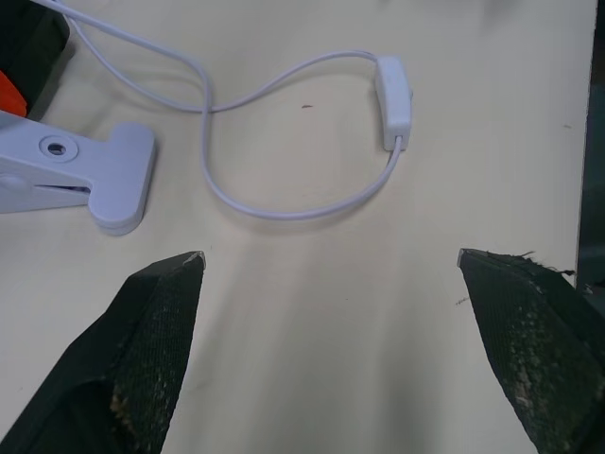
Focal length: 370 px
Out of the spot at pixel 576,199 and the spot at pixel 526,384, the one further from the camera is the spot at pixel 576,199.
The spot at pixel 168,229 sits 21 centimeters from the camera.
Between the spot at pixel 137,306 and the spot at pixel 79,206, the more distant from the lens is the spot at pixel 79,206.
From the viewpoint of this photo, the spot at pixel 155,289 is 7 centimeters away.
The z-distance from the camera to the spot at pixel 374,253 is 19 centimeters.
